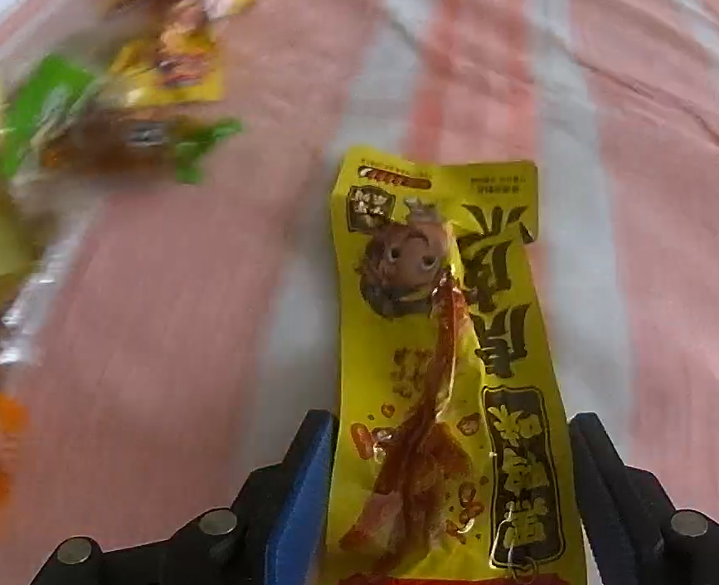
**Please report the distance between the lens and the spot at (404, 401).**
About 118 mm

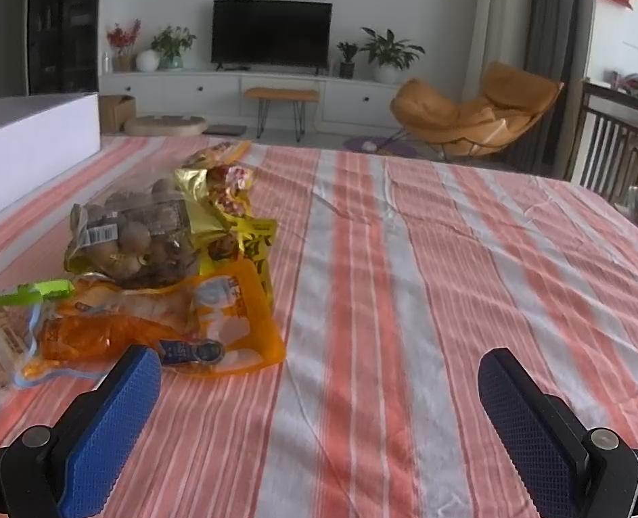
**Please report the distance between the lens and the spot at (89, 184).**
About 490 mm

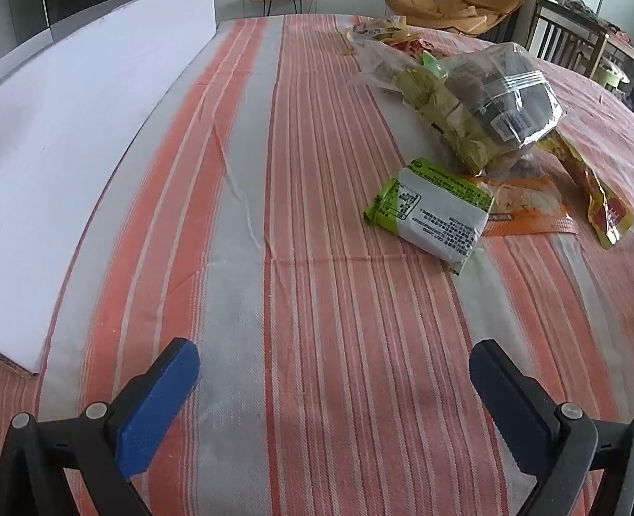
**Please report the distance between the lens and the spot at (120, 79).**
About 161 mm

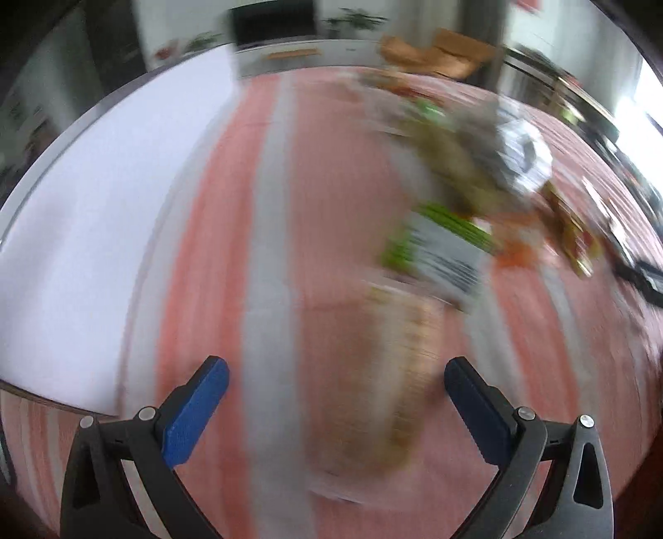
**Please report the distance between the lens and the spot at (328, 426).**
About 99 mm

